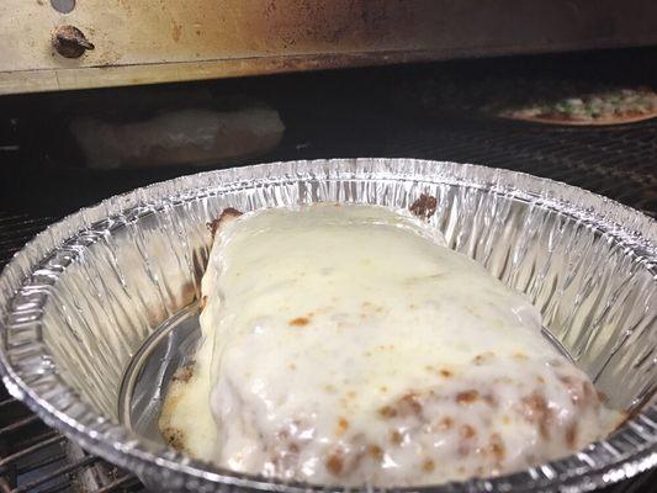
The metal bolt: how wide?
0.017m.

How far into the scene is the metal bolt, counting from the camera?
0.540m.

